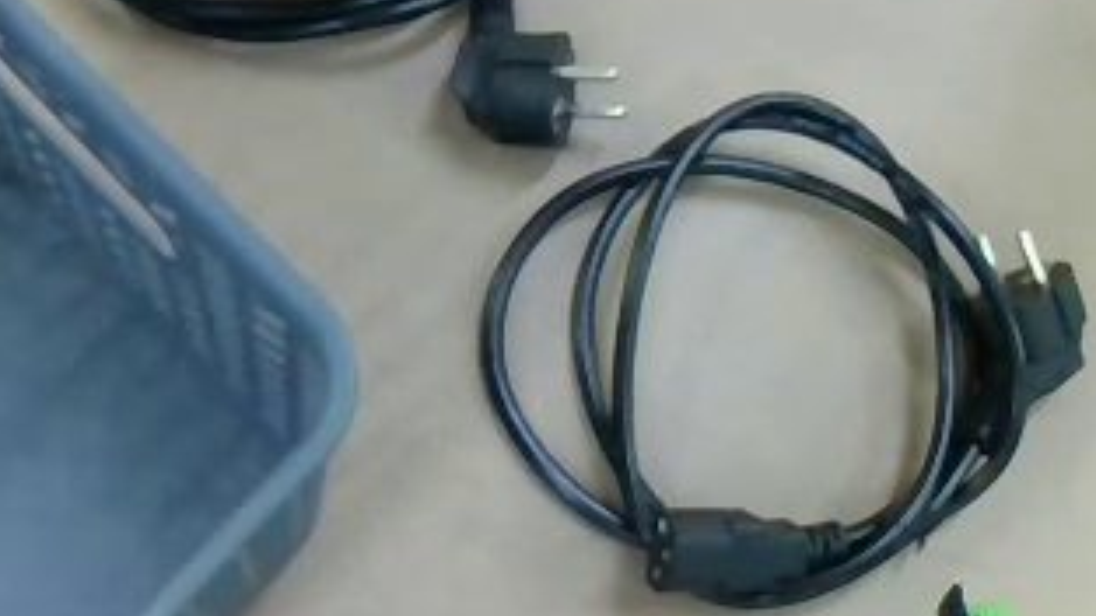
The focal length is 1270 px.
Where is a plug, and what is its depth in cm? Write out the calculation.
Pixel: (516, 78)
Edge pixels: (483, 133), (564, 37)
Size in the image = √((564 − 483)² + (133 − 37)²) = 126 px
Real size ≈ 4.1 cm
Distance = focal length × real size ÷ size in the image = 1270 × 4.1 ÷ 126 = 41.3 cm
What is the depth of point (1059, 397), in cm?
41.8
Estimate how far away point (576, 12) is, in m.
0.43
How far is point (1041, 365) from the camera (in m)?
0.39
